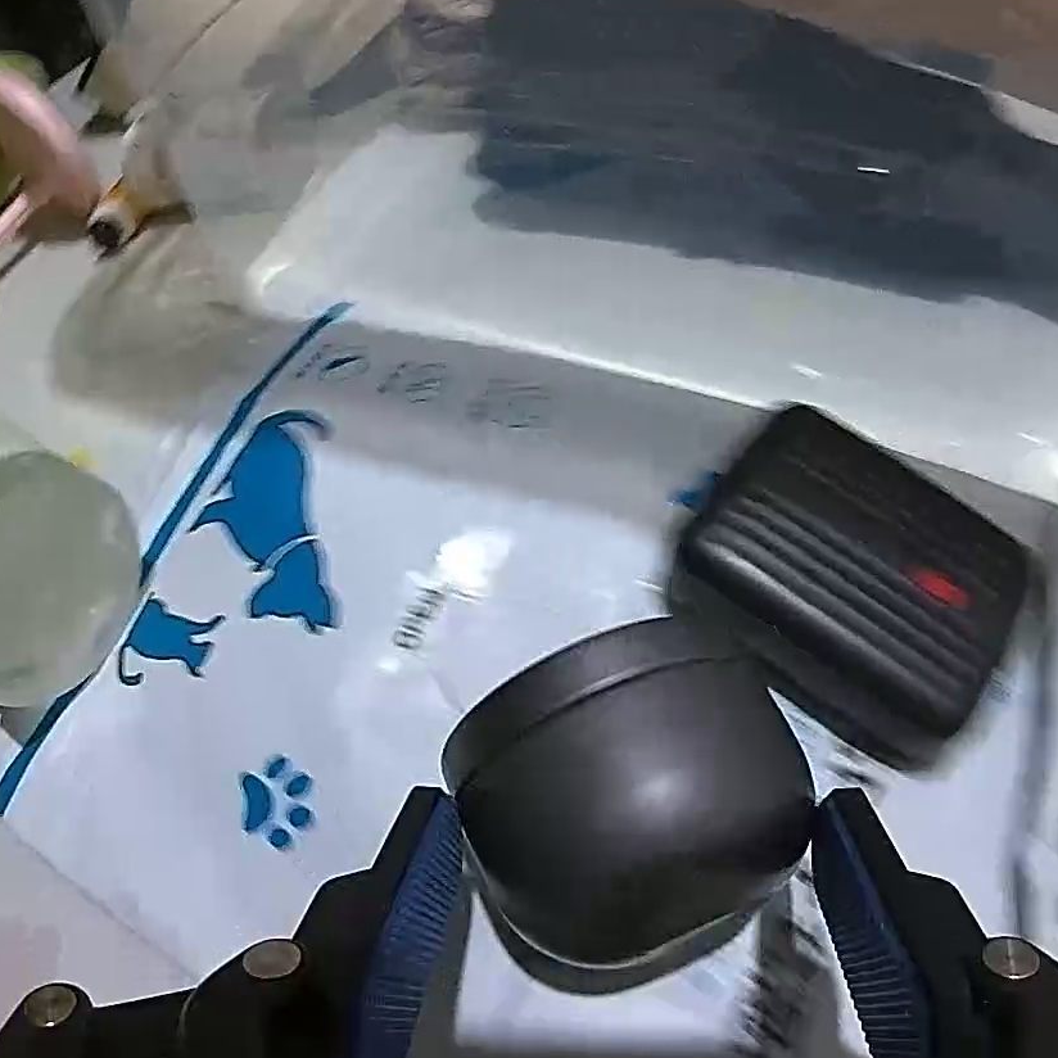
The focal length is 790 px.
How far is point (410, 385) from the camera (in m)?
0.215
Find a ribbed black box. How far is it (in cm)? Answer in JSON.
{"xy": [851, 583], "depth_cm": 16.2}
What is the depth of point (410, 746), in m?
0.167
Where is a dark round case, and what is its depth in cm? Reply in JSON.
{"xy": [633, 814], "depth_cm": 9.5}
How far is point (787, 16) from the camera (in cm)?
25.0
